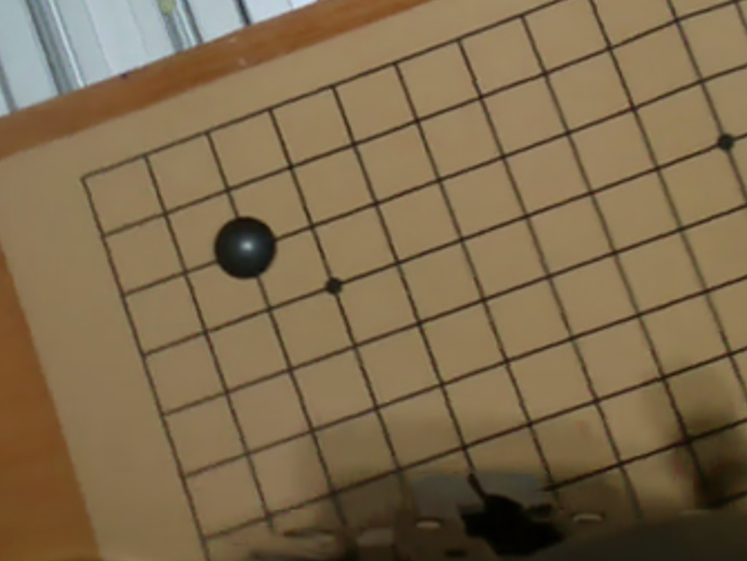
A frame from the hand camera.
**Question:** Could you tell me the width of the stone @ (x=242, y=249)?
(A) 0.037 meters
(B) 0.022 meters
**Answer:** (B) 0.022 meters

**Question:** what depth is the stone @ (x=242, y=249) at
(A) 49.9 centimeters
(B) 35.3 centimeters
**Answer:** (B) 35.3 centimeters

